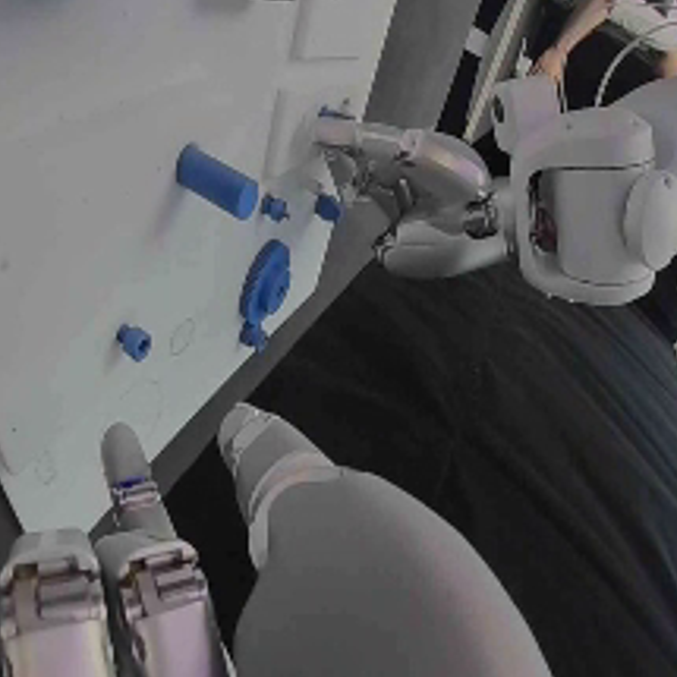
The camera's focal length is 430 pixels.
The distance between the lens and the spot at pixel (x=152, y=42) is 15.1 centimeters.
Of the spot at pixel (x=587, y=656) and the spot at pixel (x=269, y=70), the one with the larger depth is the spot at pixel (x=587, y=656).
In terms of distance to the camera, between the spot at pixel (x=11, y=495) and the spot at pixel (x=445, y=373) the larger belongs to the spot at pixel (x=445, y=373).
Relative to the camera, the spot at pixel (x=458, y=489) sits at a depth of 91.7 centimeters.
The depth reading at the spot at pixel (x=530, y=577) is 85.6 centimeters.
